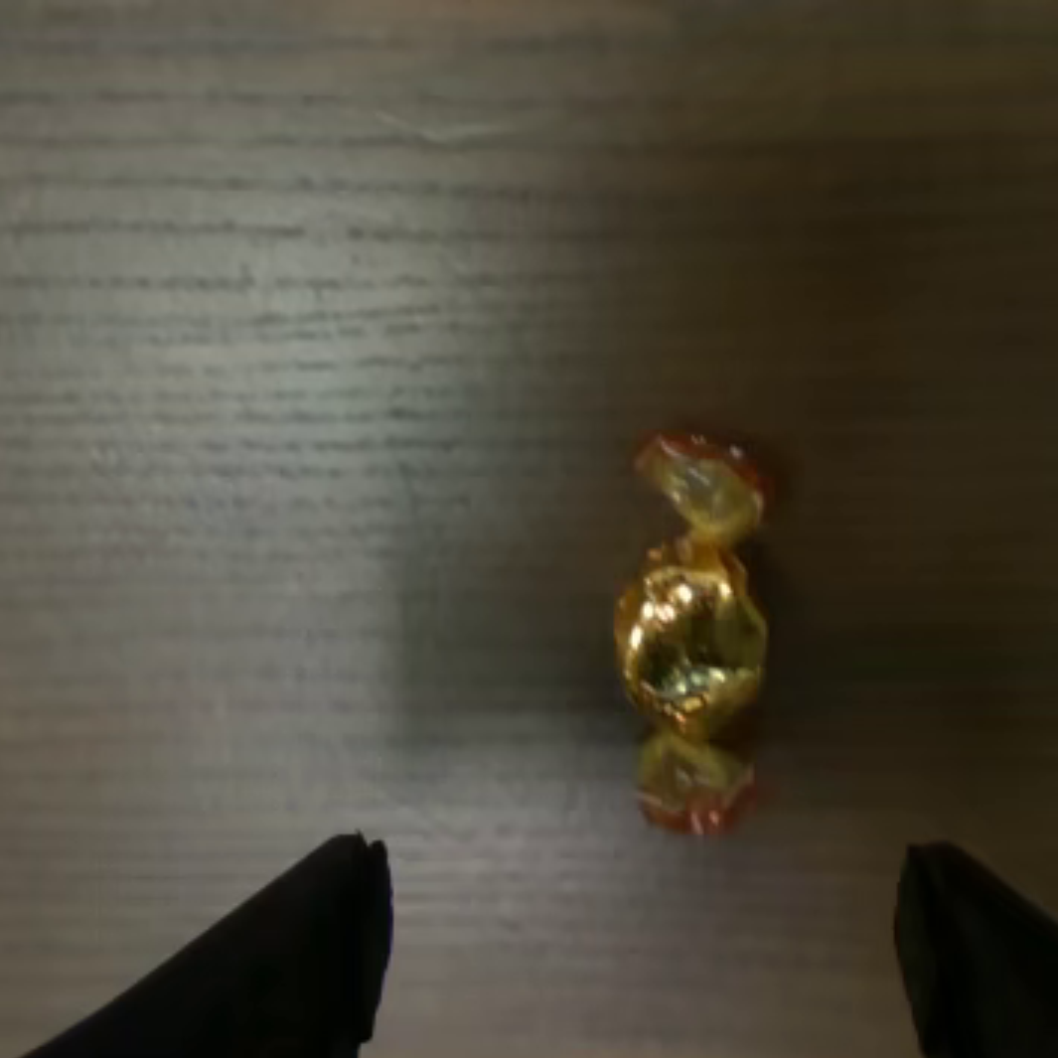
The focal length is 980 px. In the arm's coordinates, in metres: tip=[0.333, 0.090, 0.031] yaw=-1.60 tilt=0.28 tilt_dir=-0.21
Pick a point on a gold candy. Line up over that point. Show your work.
Gold candy: at (692, 633)
Where the gripper would land: (648, 717)
Offset right in the image ≈ 0.006 m
Offset up in the image ≈ 0.013 m
Image right, in the arm's axes = (cos(yaw), sin(yaw)) = (cos(-1.60), sin(-1.60)) = (-0.029, -1.000)
Image up, in the arm's axes = (-sin(yaw), cos(yaw)) = (1.000, -0.029)
Move = offset right × image right + offset up × image up = 0.006 × (-0.029, -1.000) + 0.013 × (1.000, -0.029) = (0.013, -0.006) m
New position = tip + move = (0.333, 0.090) + (0.013, -0.006) = (0.346, 0.084) m
Length of the move = √(0.013² + (-0.006)²) = 0.014 m
Lined up already (within 0.02 m)? 0.014 < 0.02, so yes
